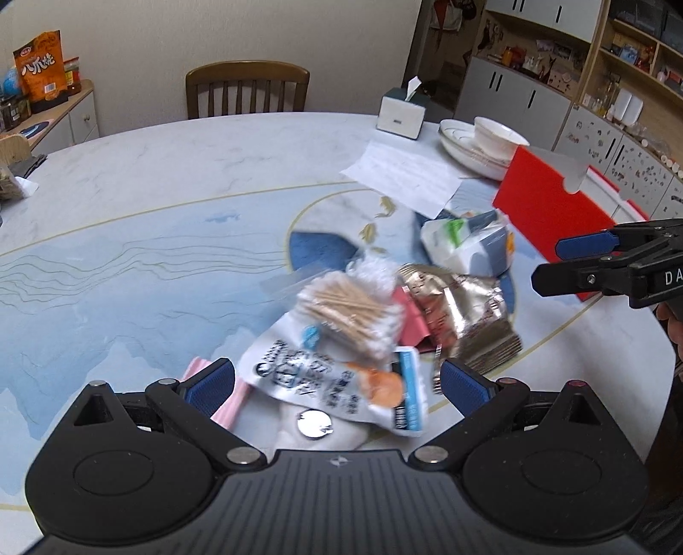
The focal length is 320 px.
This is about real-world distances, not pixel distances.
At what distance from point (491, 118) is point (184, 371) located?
2.64 m

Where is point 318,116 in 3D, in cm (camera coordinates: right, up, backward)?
(-4.0, 34.0, -58.4)

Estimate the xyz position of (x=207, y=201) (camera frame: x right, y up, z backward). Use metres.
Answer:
(-0.148, 0.095, -0.333)

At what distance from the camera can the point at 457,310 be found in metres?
0.22

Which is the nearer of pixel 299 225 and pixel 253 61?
pixel 299 225

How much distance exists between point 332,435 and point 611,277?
0.17 m

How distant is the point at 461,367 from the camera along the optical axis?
12.4 centimetres

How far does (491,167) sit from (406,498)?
0.55m

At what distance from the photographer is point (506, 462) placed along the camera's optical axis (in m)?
0.05

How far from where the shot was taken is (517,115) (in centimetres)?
182.6

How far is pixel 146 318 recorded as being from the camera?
219 millimetres

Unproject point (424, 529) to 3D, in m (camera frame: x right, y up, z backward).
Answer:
(0.014, -0.040, -0.039)

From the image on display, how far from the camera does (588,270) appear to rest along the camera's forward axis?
0.14m

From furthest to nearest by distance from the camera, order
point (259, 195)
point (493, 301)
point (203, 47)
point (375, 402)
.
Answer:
point (203, 47), point (259, 195), point (493, 301), point (375, 402)

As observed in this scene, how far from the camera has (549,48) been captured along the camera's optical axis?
1566 millimetres

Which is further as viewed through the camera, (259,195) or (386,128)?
(386,128)

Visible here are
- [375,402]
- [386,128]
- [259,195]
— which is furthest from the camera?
[386,128]

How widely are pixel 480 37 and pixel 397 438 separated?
2.96 metres

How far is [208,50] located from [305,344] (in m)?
1.17

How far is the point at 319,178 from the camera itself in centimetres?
40.3

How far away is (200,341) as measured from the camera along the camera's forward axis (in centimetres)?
21.6

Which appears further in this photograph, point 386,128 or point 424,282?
point 386,128

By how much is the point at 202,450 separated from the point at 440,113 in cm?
312.1
